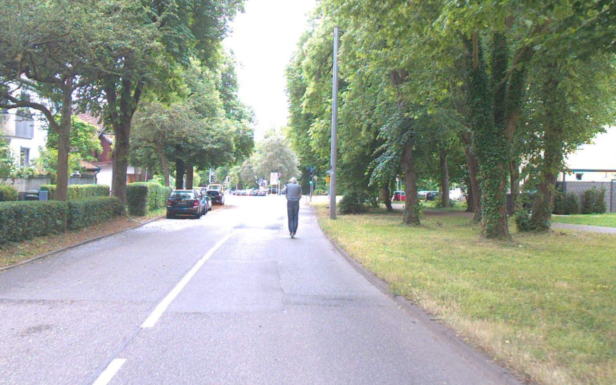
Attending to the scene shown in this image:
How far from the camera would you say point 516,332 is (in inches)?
294

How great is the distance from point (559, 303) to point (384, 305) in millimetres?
2294

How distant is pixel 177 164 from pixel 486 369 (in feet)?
176

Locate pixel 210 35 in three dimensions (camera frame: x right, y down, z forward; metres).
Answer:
(-4.30, -6.63, 32.03)

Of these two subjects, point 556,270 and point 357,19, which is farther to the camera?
point 556,270

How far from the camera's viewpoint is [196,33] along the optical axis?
3213 centimetres

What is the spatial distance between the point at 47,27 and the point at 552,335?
13022 millimetres

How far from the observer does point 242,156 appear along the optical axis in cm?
6657

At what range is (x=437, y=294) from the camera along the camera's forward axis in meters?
10.1

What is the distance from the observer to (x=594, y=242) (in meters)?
21.3

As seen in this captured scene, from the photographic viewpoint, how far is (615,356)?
637cm

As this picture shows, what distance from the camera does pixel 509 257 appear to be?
54.6 feet

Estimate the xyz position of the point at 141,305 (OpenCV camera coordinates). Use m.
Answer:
(-2.22, 1.43, 9.55)

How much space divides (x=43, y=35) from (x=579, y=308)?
44.3ft

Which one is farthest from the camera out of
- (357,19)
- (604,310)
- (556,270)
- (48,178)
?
(48,178)

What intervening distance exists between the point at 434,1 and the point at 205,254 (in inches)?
380

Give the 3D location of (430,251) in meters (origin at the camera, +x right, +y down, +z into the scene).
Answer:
(2.94, 1.34, 17.68)

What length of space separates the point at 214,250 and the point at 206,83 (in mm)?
43678

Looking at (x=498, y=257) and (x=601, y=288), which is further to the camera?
(x=498, y=257)

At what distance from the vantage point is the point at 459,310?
30.1 feet

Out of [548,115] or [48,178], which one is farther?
[48,178]

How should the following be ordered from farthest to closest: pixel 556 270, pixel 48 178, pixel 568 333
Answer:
pixel 48 178, pixel 556 270, pixel 568 333

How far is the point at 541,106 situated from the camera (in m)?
22.0
